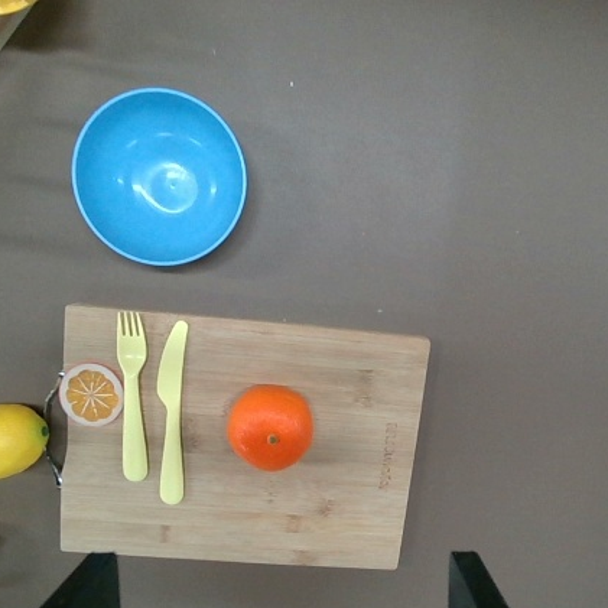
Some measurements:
Operator: Horizontally, relative to the cutting board at (327, 511), is the yellow knife at (174, 353) left or right in the picture?
Robot: left
Operator: Is the claw left of the orange at (269, 426)?
Robot: No.
Operator: To bring the yellow knife at (174, 353) over to the cutting board at (327, 511), does the robot need to move it down or up in the image?
Robot: down
Operator: Say the robot moves its gripper 53 centimetres forward in the direction it's pointing. Would the fingertips end up short of where they'd be level with the cutting board at (327, 511)?
Robot: No.
